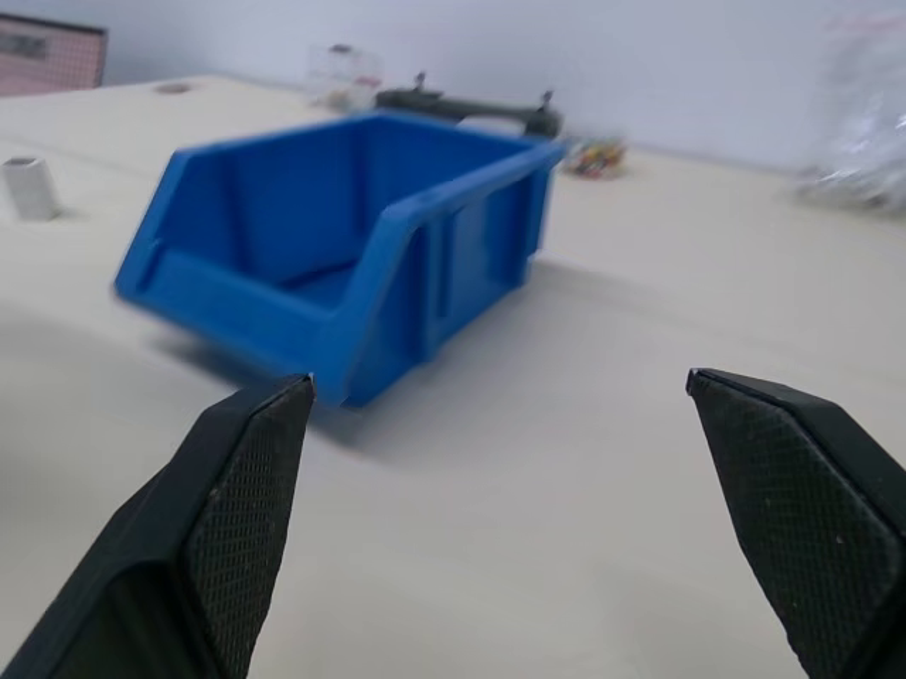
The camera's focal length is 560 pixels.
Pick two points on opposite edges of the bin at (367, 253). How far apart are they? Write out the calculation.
Physical size ≈ 16.9 cm
Edge pixels: (155, 198), (510, 290)
Size in the image = √((510 − 155)² + (290 − 198)²) = 367 px
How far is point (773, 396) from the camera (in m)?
0.079
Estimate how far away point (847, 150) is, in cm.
52.5
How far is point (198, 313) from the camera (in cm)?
20.3
